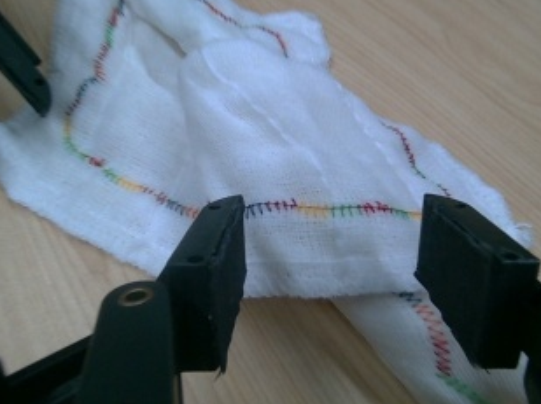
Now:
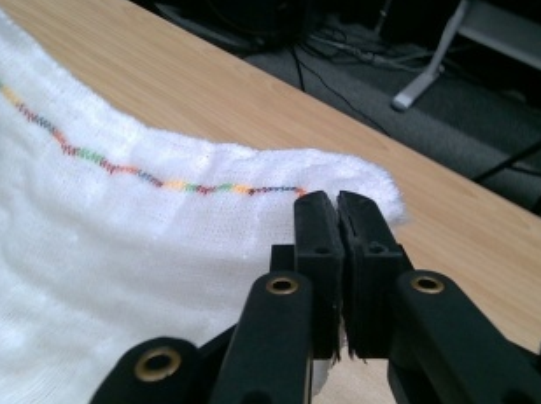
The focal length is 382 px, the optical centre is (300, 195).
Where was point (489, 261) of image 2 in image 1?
out of view
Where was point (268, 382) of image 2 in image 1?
on the gripper
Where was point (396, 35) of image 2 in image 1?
out of view
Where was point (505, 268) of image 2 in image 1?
out of view
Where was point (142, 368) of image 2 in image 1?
on the gripper
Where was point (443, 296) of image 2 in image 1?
on the gripper
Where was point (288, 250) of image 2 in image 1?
on the gripper
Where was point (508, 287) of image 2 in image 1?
out of view
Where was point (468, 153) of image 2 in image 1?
out of view
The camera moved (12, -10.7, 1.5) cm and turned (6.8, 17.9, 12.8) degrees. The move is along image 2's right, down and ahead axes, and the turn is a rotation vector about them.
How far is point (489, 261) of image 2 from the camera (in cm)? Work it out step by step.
Match in image 1: out of view, so can't triangulate
Estimated depth ≈ 30.5 cm
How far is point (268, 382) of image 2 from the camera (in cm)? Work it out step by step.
Match in image 1: it moves with the camera, so can't triangulate
Estimated depth ≈ 4.9 cm
